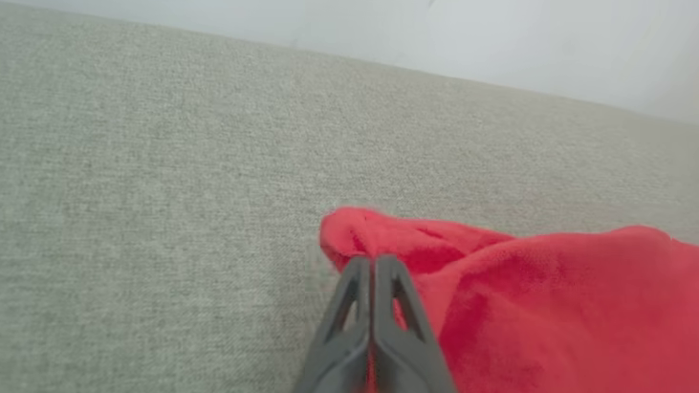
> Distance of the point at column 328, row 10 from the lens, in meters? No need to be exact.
0.44 m
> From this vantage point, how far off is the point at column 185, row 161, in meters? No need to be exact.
0.17 m
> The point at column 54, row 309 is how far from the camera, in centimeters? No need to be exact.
11 cm
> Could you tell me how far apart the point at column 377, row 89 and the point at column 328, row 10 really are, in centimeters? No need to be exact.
19 cm
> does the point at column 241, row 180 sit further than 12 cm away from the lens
yes
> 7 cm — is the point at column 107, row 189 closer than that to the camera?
no
